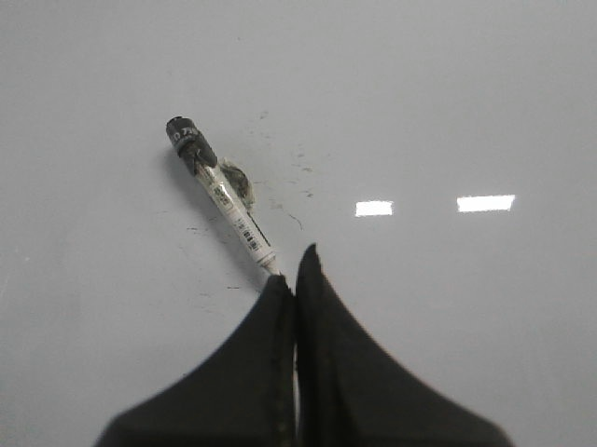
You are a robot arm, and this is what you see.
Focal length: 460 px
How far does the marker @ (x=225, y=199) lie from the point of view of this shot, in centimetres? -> Depth: 30.3 centimetres.
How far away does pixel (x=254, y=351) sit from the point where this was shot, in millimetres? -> Around 81 millimetres.
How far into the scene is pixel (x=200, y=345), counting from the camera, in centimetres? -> 31.5 centimetres from the camera.
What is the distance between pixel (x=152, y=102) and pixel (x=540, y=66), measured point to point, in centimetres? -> Somewhere around 28.0 centimetres.
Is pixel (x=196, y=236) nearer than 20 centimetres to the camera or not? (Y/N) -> N
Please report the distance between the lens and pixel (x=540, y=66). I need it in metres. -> It's roughly 0.326 metres from the lens.
